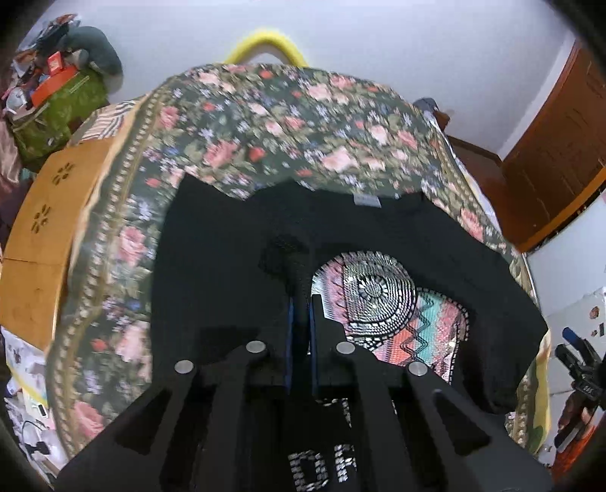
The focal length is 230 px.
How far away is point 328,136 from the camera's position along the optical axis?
0.39 m

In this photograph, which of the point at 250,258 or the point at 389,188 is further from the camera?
the point at 389,188

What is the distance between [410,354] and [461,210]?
23.7 centimetres

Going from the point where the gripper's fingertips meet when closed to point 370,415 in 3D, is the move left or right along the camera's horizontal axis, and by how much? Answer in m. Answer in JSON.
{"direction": "right", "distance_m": 0.017}

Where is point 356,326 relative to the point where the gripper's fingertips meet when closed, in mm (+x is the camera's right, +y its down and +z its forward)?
(41, 30, 40)

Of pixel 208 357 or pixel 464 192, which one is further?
pixel 464 192

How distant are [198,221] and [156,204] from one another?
17.6 cm

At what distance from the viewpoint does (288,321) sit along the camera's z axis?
0.09 metres

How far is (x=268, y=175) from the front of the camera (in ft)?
1.09

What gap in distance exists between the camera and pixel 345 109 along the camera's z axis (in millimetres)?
455

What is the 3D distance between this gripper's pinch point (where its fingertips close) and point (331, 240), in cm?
7.2

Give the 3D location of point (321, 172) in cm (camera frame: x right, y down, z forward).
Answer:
(2.5, -10.6, 33.0)

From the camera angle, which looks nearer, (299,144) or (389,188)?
(389,188)

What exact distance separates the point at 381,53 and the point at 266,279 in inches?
55.03

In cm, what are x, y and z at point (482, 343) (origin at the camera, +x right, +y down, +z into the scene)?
(18.0, 10.0, 16.8)

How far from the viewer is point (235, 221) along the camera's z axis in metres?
0.20

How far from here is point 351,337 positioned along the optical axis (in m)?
0.17

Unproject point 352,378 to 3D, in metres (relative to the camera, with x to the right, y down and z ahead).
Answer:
(0.015, 0.042, 0.064)

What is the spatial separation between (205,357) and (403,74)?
1561 mm

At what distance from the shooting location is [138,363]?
164 millimetres

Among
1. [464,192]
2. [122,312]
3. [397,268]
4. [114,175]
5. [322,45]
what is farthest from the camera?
[322,45]

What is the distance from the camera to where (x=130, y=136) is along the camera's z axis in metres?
0.33

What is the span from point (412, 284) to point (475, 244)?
0.468ft

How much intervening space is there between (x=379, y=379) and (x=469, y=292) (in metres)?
0.20

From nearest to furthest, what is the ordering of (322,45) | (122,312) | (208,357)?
1. (208,357)
2. (122,312)
3. (322,45)

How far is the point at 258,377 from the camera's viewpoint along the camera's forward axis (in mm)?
64

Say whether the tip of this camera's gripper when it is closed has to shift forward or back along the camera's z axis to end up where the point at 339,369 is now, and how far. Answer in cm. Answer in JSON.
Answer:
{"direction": "back", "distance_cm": 6.3}
